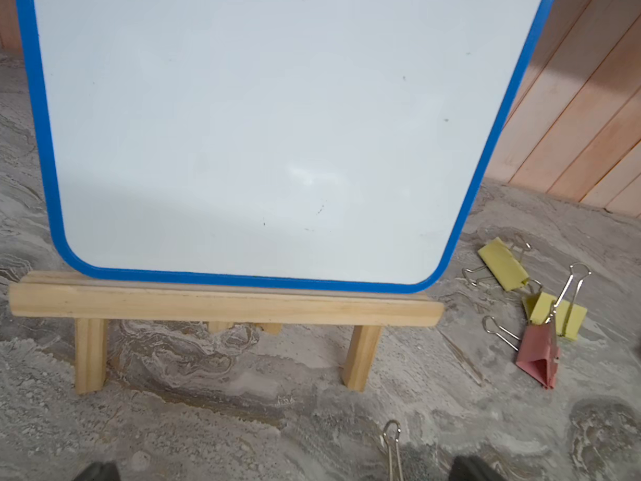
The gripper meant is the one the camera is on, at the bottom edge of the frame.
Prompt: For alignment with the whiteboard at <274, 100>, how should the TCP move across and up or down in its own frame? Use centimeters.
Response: Move the gripper 0.4 cm to the left and 8.1 cm up.

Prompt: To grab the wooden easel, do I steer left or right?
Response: Left, no doubt.

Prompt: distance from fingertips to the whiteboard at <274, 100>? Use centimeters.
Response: Around 12.9 cm, I'd say.

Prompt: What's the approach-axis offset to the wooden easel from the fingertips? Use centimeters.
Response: The wooden easel is 7.4 cm ahead.

